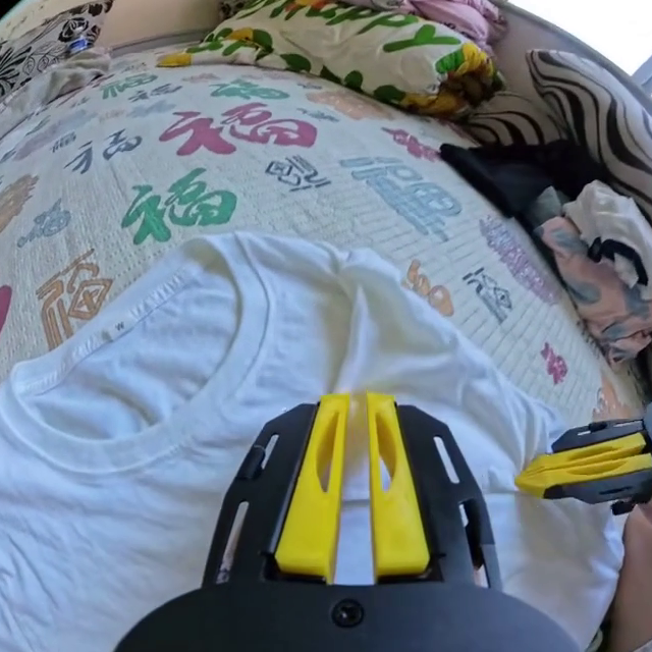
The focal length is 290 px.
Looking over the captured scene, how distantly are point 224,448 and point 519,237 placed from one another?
51.1 centimetres

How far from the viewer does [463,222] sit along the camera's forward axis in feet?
1.179

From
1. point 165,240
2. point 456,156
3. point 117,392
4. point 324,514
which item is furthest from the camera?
point 456,156

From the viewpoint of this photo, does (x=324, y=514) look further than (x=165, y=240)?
No

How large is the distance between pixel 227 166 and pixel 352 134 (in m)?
0.234

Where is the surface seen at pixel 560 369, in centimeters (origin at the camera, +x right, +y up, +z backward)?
(28.3, -3.8, -27.1)

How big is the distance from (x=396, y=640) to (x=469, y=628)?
0.014 meters

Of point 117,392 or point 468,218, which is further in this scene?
point 468,218

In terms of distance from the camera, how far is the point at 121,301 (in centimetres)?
18.7

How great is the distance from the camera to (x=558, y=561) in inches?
5.59

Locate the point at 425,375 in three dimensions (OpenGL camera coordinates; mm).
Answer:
(74, -35, -201)

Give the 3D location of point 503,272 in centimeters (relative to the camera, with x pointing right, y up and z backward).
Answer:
(22.5, 7.9, -32.7)

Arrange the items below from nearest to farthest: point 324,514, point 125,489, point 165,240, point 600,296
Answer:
1. point 324,514
2. point 125,489
3. point 165,240
4. point 600,296

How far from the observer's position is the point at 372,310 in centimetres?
21.4

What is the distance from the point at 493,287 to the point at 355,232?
6.80 inches

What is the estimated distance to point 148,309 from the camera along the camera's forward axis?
188 mm

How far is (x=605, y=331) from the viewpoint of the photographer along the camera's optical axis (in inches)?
13.26

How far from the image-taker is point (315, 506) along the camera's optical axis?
6.6 centimetres

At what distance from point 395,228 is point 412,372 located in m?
0.173

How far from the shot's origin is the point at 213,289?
8.14 inches

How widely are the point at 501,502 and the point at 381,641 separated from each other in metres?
0.208

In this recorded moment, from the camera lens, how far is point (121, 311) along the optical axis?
183 mm

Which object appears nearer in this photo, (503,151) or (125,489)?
(125,489)
